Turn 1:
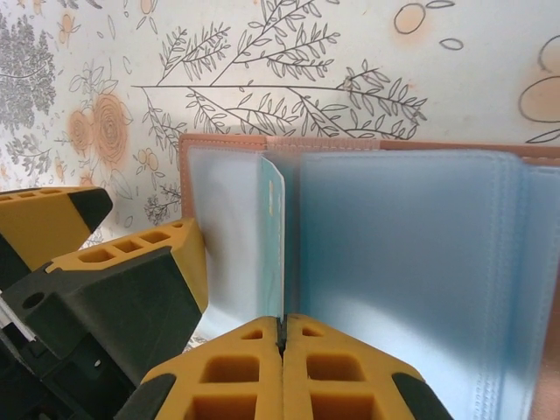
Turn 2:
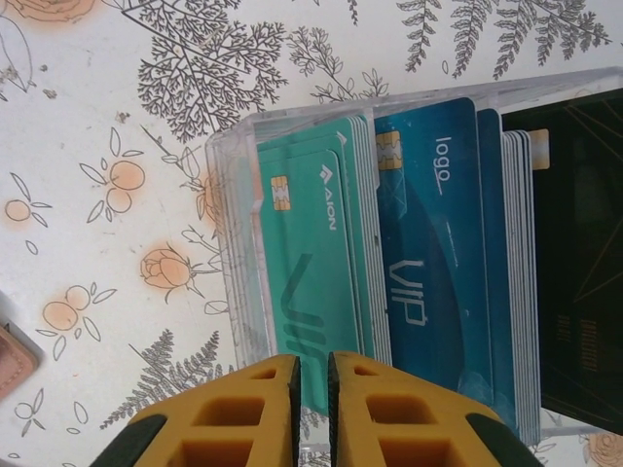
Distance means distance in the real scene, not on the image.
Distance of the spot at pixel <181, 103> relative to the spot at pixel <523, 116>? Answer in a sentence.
distance from the spot at pixel <523, 116> to the spot at pixel <181, 103> is roughly 11.7 centimetres

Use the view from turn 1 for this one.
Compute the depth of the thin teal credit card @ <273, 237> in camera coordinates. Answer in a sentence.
The distance between the lens and the thin teal credit card @ <273, 237> is 12.6 centimetres.

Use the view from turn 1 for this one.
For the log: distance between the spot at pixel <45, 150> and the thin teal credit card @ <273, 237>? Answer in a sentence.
The segment joining the spot at pixel <45, 150> and the thin teal credit card @ <273, 237> has a length of 24.9 centimetres.

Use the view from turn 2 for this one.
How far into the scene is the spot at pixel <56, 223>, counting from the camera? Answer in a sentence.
From the lens, the spot at pixel <56, 223> is about 14.5 centimetres away.

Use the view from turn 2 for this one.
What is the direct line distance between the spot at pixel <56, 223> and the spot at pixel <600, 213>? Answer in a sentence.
The Euclidean distance from the spot at pixel <56, 223> to the spot at pixel <600, 213> measures 17.8 centimetres.

